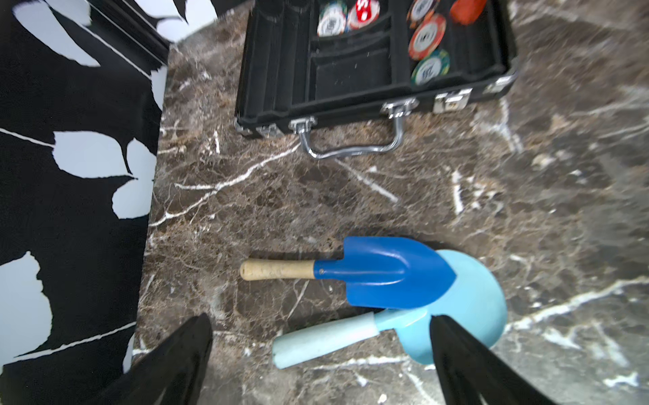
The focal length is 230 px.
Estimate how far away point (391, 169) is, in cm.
24.0
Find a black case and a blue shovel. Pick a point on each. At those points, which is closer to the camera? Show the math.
Black case: at (332, 79), depth ≈ 28.5 cm
Blue shovel: at (395, 274), depth ≈ 19.9 cm
Depths: 19.9 < 28.5
Answer: blue shovel
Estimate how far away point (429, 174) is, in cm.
22.5
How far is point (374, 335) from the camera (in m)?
0.197
